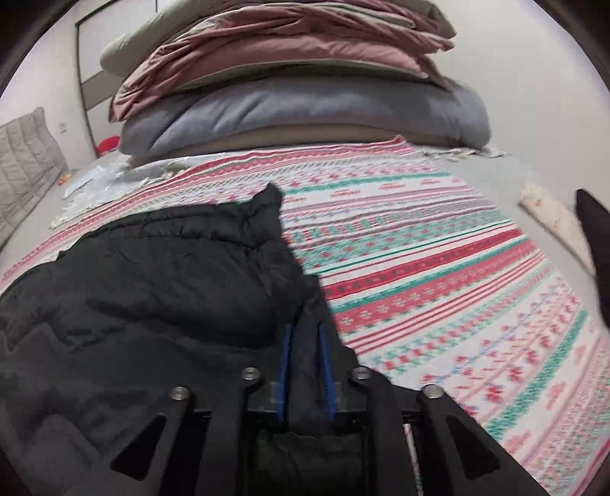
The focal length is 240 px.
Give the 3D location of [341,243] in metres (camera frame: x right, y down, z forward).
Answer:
(0.035, -0.019, 0.217)

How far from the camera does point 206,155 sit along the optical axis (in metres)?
0.42

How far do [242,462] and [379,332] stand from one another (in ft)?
0.43

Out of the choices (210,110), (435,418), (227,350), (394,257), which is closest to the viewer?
(435,418)

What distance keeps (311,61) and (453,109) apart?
357 millimetres

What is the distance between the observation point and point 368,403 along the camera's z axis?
0.07 m

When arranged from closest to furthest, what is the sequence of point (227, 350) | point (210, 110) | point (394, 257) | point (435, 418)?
1. point (435, 418)
2. point (227, 350)
3. point (394, 257)
4. point (210, 110)

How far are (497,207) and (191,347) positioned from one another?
423mm

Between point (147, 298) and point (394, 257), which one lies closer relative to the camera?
point (147, 298)

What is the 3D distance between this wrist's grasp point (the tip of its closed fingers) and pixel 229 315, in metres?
0.05

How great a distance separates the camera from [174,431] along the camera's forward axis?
49 millimetres

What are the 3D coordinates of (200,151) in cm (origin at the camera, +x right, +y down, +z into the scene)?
(-22.4, -24.4, 43.8)

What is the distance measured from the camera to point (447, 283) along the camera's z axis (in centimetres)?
17.7

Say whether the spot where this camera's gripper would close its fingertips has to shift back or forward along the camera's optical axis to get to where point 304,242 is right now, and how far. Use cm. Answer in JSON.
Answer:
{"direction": "forward", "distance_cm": 8.8}

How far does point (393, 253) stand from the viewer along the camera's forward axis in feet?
0.67

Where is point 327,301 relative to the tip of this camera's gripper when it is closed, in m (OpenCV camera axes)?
(0.016, -0.009, 0.042)

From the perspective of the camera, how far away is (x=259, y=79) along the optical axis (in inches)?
15.44

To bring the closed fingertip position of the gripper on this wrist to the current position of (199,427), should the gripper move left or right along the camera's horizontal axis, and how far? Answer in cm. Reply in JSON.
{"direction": "left", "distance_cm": 3.7}

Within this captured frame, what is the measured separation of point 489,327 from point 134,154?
0.68 meters

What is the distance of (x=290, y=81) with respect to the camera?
0.39 meters

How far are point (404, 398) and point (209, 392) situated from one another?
7.1 cm

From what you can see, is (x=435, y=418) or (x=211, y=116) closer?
(x=435, y=418)

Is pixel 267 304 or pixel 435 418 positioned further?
pixel 267 304

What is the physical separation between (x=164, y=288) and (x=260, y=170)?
28.2 cm

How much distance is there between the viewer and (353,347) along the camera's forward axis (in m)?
0.15

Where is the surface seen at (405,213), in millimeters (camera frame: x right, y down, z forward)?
(118, -59, 252)

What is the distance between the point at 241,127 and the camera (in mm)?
412
